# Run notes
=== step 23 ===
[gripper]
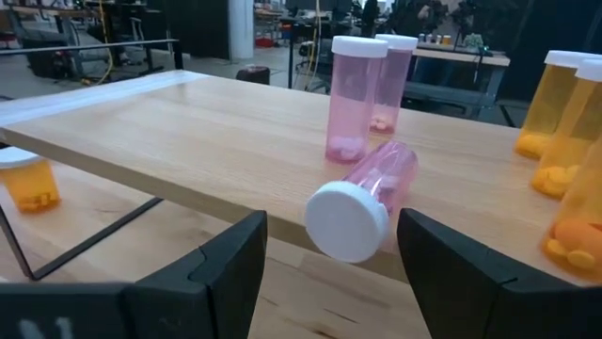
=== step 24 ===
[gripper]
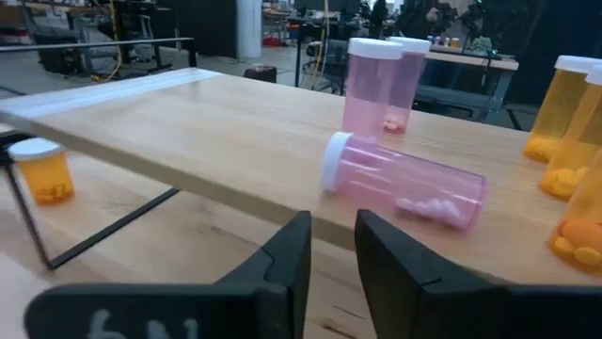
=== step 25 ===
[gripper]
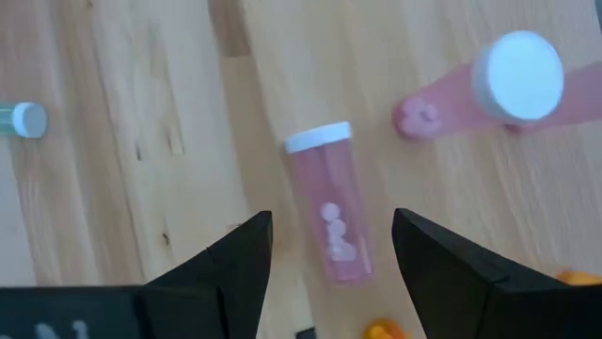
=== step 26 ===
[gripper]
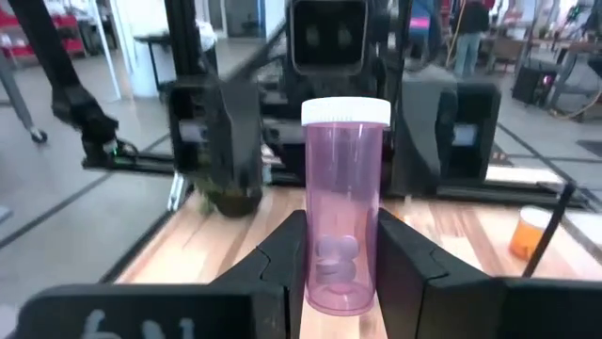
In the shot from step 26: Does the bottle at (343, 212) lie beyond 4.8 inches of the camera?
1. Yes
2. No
2. No
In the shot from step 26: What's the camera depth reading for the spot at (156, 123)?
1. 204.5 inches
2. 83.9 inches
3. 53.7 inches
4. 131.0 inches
4. 131.0 inches
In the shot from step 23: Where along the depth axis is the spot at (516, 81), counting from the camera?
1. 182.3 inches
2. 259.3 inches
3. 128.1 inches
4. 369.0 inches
3. 128.1 inches
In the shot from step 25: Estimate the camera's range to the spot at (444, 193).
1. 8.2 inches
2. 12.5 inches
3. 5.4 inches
2. 12.5 inches
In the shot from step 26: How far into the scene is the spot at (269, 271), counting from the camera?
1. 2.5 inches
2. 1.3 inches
1. 2.5 inches
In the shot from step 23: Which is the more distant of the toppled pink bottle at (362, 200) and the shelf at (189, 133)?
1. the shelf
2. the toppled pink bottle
1. the shelf
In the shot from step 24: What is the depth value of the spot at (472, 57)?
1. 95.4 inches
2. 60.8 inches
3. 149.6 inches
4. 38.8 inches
1. 95.4 inches
